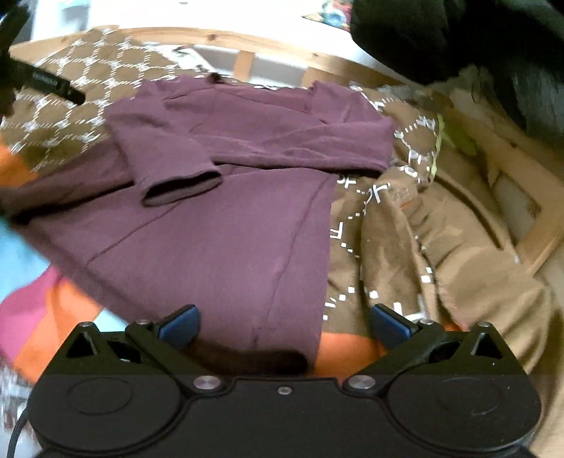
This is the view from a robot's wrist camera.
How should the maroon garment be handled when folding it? Grip it gently and fold the sleeves inward first.
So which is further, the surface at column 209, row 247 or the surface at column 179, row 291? the surface at column 209, row 247
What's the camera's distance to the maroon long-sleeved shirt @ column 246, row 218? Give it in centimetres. 23.2 cm
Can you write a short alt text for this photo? A dark maroon garment lies spread out on a brown patterned cloth, with black gripper parts in the foreground.
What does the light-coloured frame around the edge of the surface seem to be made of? It seems to be made of wood.
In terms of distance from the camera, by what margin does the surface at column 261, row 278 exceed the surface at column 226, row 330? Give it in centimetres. 3.3 cm
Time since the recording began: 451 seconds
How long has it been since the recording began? 451 seconds
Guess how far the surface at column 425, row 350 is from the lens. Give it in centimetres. 6.9 cm
